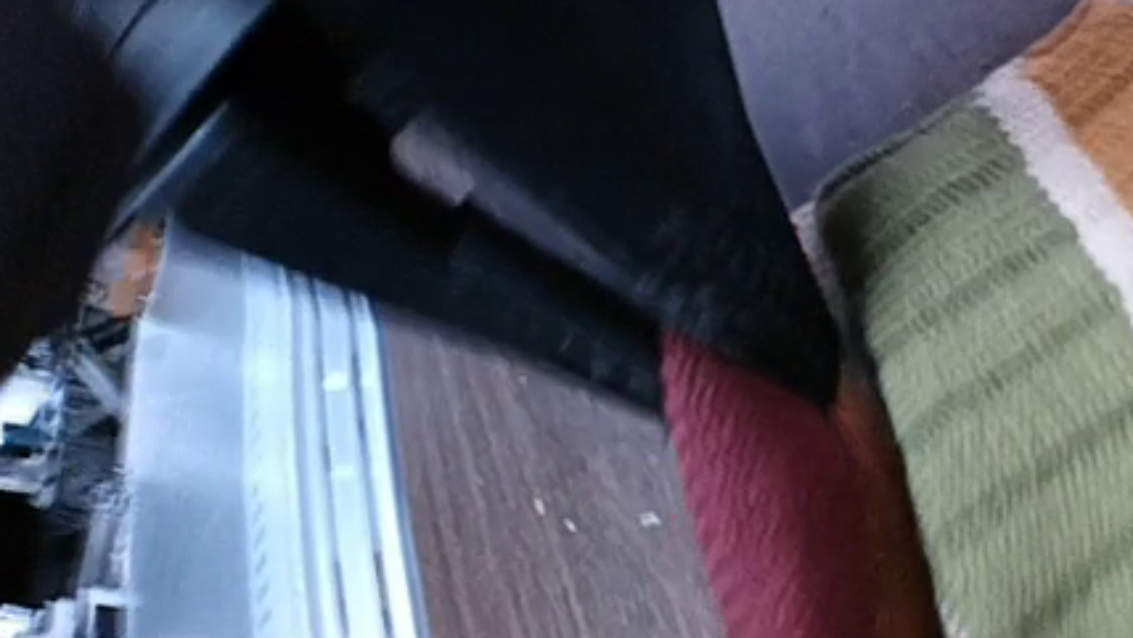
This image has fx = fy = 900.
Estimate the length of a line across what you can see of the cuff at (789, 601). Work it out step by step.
Actual span ~ 1.7 cm
Opposite edges: (721, 616), (877, 583)
Apparent span = sqrt((877 - 721)**2 + (616 - 583)**2) = 159 px
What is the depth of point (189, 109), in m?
0.07
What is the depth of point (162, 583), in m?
0.45
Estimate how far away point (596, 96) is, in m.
0.07
